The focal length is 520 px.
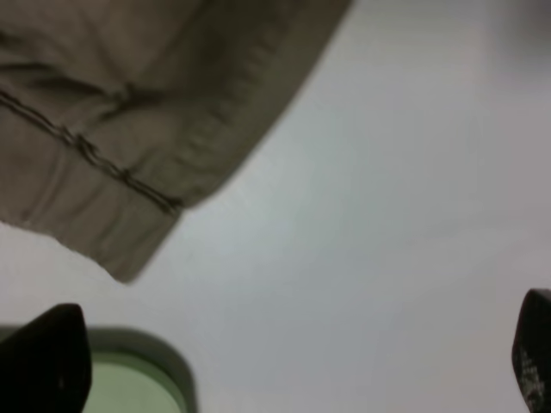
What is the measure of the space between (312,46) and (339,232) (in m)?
0.076

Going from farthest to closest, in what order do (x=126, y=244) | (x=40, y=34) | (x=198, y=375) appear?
(x=198, y=375) > (x=126, y=244) > (x=40, y=34)

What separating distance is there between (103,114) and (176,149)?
0.097 feet

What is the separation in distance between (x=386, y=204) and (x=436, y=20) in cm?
7.1

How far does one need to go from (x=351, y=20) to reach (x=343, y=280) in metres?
0.107

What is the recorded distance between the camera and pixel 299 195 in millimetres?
211

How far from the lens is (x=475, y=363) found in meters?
0.243

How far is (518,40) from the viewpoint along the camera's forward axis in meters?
0.179

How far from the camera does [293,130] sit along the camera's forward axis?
0.198m

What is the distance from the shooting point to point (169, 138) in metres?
0.196

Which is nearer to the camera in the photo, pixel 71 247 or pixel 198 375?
pixel 71 247

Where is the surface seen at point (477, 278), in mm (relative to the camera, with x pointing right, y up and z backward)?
(85, -31, -223)

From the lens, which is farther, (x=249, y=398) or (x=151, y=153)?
(x=249, y=398)

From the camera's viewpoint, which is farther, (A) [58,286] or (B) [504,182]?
(A) [58,286]

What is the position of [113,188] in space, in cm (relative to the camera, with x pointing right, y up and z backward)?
(-6.5, 0.6, -21.3)

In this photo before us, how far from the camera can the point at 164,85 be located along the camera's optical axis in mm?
192

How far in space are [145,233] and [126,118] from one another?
5.0 cm

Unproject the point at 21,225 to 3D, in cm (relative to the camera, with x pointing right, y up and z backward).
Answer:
(-10.7, -0.9, -22.4)

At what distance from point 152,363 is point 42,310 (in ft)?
0.186

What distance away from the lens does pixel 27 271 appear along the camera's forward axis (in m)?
0.236

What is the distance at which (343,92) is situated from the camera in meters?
0.191

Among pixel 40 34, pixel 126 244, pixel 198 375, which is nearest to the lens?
pixel 40 34

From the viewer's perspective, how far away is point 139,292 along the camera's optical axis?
237mm
